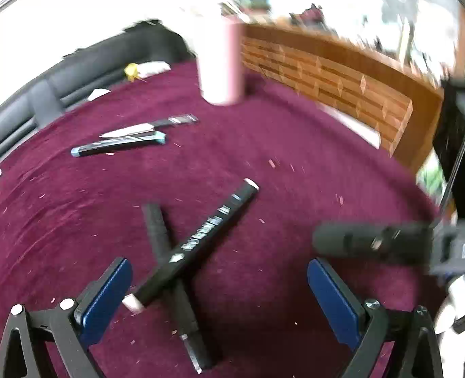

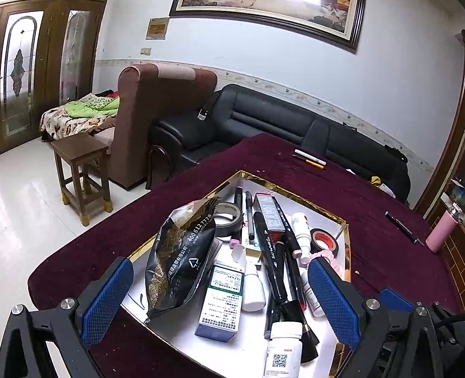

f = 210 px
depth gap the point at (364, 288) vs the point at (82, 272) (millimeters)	85
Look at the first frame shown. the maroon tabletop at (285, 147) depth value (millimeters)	240
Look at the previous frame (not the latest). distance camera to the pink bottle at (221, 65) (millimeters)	267
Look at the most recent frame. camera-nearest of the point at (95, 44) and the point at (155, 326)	point at (155, 326)
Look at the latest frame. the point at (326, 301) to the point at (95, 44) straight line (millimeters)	3194
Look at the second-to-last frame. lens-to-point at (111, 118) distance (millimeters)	309
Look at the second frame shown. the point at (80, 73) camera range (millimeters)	1870
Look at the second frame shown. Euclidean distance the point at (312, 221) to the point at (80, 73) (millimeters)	3014
